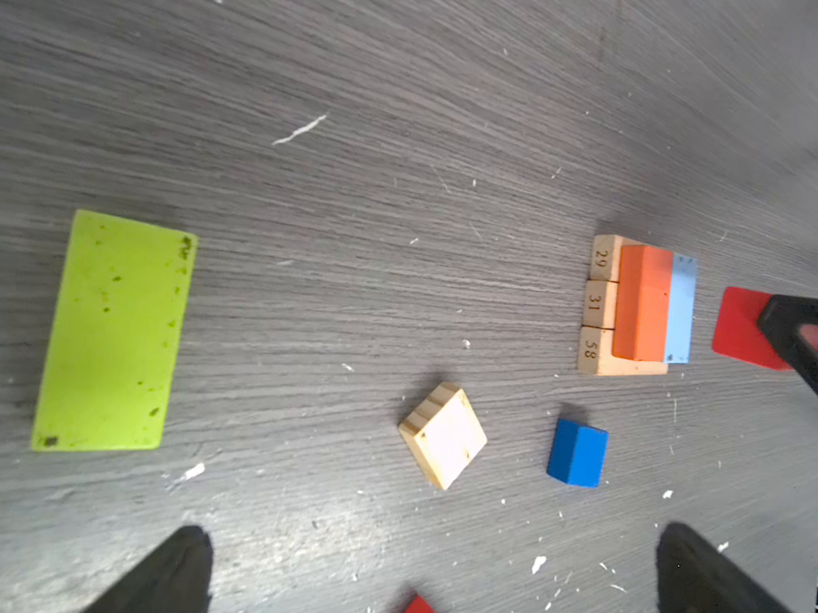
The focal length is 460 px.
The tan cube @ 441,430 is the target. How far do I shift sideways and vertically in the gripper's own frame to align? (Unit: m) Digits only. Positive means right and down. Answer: 0.008, 0.048
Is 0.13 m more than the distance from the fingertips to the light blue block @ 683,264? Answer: No.
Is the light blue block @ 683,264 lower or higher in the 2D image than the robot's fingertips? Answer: Higher.
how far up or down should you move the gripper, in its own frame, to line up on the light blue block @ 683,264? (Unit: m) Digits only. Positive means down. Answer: 0.022
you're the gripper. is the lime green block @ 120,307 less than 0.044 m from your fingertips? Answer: No.
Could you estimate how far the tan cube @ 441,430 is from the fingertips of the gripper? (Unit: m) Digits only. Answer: 0.100
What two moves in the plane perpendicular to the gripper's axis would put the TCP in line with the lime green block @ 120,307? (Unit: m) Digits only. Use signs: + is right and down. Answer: -0.084, -0.027
